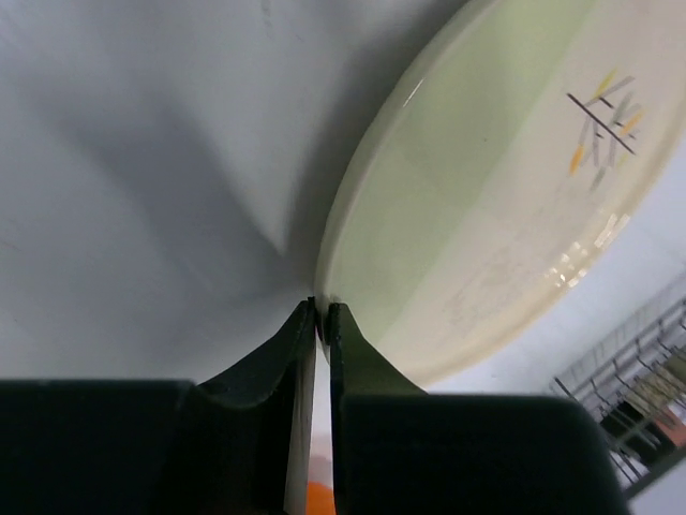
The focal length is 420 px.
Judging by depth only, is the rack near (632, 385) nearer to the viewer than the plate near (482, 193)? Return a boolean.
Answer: false
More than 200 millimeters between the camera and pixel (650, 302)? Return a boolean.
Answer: true
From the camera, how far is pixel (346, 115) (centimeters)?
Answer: 12.6 centimeters
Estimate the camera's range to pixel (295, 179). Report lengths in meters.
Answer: 0.132 meters
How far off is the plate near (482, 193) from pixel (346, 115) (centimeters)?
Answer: 7.4 centimeters
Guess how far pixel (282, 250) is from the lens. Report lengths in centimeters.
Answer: 14.8 centimeters
